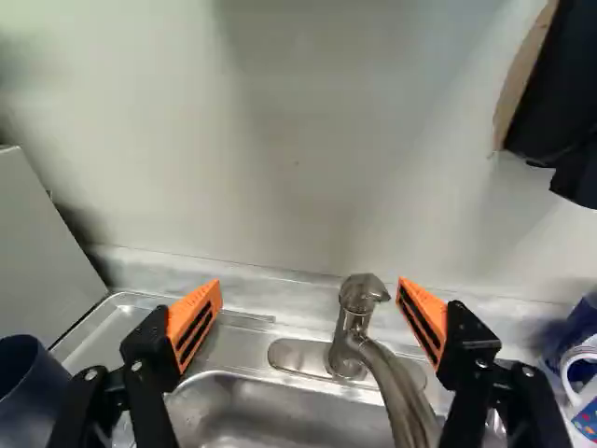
Question: What's the depth of the point at (366,14) in this frame, in cm? Don't use digits.
Answer: Twenty-two centimetres

Question: What's the depth of the point at (327,137) in this frame, in cm? Don't use digits.
Answer: Twenty-nine centimetres

Question: What's the depth of the point at (213,431) in this frame, in cm? Don't use digits.
Answer: Thirty-seven centimetres

Question: What's the depth of the point at (537,70) in this frame, in cm? Don't use digits.
Answer: Twenty-one centimetres

Question: What's the depth of the point at (306,10) in this frame, in cm? Don't use digits.
Answer: Twenty-three centimetres

Question: What's the depth of the point at (426,92) in this frame, in cm? Don't use digits.
Answer: Twenty-five centimetres

Question: Estimate how far from the lens the point at (98,348) is. Measure in cm. Don't use digits.
Answer: Forty centimetres

Question: Measure how far the point at (426,92) and the point at (537,70) are from each other. Measure in cm. Don't use digits.
Answer: Ten centimetres

